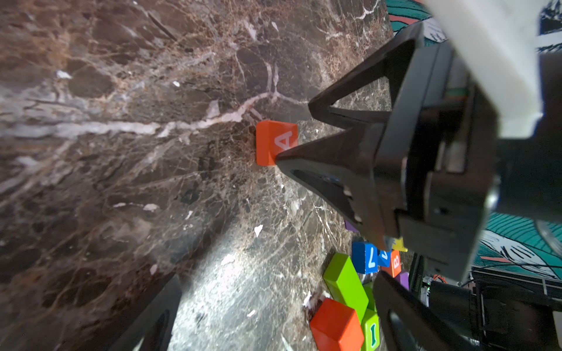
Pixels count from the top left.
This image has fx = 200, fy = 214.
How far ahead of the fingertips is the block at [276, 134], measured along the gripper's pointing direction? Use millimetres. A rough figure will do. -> roughly 72 millimetres
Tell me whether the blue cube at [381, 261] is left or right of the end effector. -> right
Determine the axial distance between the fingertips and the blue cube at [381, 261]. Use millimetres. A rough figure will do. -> roughly 101 millimetres
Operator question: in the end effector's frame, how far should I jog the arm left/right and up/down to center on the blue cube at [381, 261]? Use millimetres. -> right 126 millimetres; down 109 millimetres
